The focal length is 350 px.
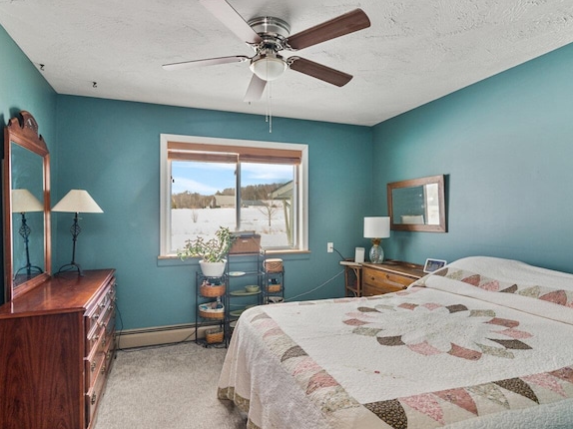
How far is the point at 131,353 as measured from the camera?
3.35 meters

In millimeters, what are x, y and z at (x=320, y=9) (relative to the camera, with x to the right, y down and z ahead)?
(190, -1133, 1954)

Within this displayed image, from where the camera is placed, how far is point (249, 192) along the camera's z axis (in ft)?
13.5

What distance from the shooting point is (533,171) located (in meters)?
2.65

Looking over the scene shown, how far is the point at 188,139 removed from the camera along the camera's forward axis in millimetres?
3762

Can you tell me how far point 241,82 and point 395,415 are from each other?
2728mm

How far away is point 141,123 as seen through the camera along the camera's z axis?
3.59 m

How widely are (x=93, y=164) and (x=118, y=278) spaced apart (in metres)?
1.15

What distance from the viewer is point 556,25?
7.08 ft

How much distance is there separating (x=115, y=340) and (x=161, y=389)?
96cm

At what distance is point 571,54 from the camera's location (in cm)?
240

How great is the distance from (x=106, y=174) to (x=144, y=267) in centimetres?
100

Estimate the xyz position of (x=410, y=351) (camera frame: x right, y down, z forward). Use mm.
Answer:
(556, 613, 1587)

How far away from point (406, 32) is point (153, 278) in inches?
122

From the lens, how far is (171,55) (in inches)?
99.5

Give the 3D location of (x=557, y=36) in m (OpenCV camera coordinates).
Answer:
(1.75, -1.15, 2.29)

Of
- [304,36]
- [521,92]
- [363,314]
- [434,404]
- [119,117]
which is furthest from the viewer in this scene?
[119,117]

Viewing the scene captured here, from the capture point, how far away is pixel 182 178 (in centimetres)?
385

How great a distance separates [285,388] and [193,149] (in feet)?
9.47

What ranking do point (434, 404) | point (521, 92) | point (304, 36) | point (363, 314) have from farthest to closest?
point (521, 92)
point (363, 314)
point (304, 36)
point (434, 404)

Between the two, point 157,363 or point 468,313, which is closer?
point 468,313

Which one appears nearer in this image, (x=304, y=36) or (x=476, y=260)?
(x=304, y=36)

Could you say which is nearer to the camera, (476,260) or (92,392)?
(92,392)
